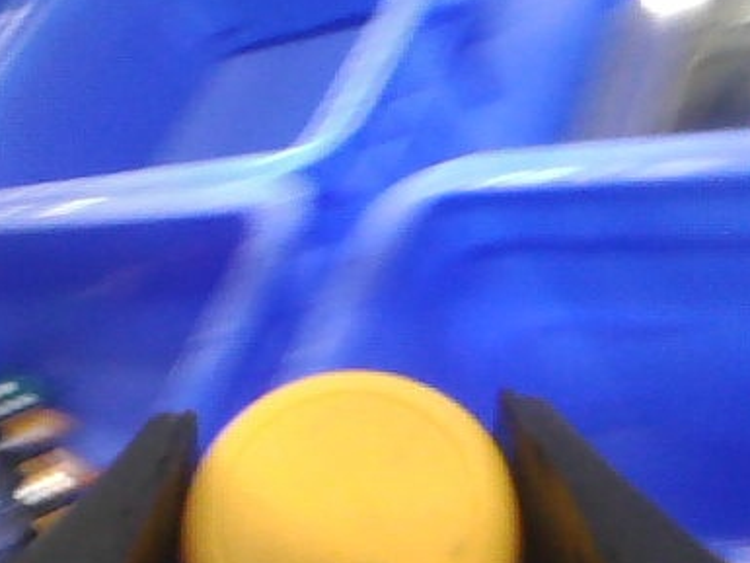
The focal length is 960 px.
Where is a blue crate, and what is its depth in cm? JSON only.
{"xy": [731, 306], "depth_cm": 30.7}
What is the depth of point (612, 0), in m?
0.576
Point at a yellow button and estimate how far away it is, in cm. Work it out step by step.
Location: (355, 530)
Edges: (184, 538), (519, 538)
Size in the image = 519 - 184 = 335 px
Actual size: about 3.3 cm
Distance = focal length * actual size / size in the image = 960 * 3.3 / 335 = 9.5 cm
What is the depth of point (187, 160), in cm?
77.3
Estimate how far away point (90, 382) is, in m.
0.654
